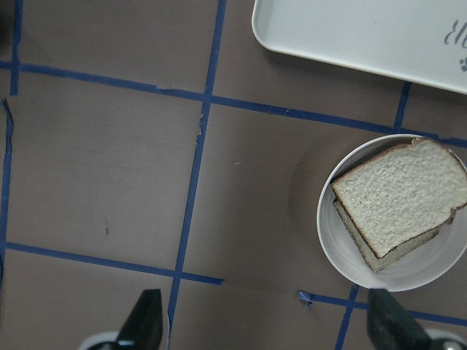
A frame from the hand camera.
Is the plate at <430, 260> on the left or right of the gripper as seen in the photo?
right
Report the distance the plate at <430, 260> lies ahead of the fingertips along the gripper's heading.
10.9 inches
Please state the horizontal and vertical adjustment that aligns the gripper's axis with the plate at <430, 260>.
right by 9.6 inches, down by 3.3 inches
